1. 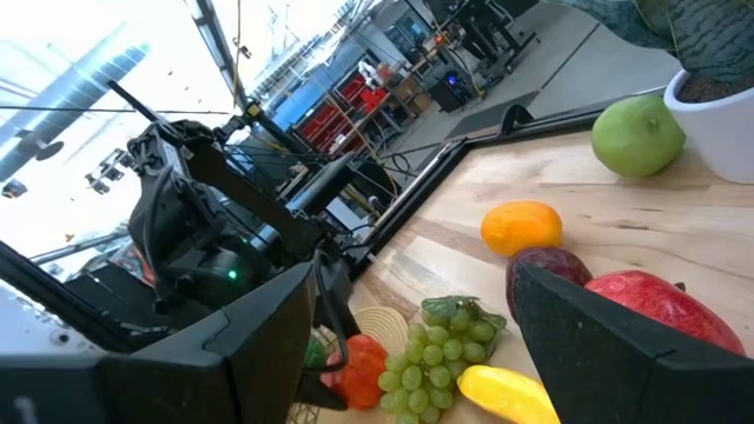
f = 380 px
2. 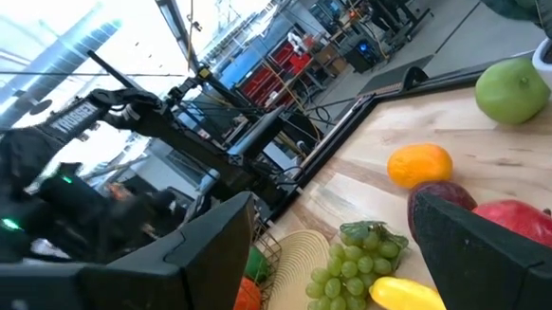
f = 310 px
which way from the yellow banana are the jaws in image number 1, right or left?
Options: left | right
left
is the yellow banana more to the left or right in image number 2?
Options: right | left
right
